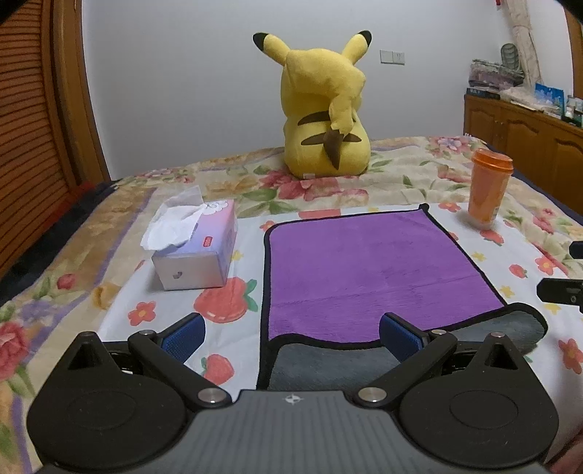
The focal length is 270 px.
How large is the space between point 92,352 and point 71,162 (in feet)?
2.878

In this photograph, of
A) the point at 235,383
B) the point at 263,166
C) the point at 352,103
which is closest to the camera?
the point at 235,383

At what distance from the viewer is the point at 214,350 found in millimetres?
258

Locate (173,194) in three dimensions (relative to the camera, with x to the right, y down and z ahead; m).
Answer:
(-0.329, -0.157, 0.676)

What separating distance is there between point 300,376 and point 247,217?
1.303 feet

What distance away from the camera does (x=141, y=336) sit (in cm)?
8.7

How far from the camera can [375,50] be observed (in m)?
1.290

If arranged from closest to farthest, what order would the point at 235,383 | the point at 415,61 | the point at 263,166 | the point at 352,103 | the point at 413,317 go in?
1. the point at 235,383
2. the point at 413,317
3. the point at 352,103
4. the point at 263,166
5. the point at 415,61

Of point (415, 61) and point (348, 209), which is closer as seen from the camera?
point (348, 209)

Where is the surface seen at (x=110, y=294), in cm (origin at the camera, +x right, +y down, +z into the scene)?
(-29.6, 6.7, 35.8)

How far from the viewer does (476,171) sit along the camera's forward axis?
373mm

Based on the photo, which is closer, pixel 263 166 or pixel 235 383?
pixel 235 383

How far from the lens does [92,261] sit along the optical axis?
415mm

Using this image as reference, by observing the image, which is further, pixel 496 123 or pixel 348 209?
pixel 496 123

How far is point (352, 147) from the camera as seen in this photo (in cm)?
63.6

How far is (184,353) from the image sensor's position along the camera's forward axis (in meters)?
0.115

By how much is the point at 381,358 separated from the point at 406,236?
0.237 metres

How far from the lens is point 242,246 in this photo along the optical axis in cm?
41.8

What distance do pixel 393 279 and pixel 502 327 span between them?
0.491ft

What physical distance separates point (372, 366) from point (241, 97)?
163.5 cm

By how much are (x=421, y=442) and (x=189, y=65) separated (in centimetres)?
180.3

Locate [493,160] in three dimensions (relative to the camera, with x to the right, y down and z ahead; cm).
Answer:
(32.7, -15.0, 33.7)

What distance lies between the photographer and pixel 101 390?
5.0 cm
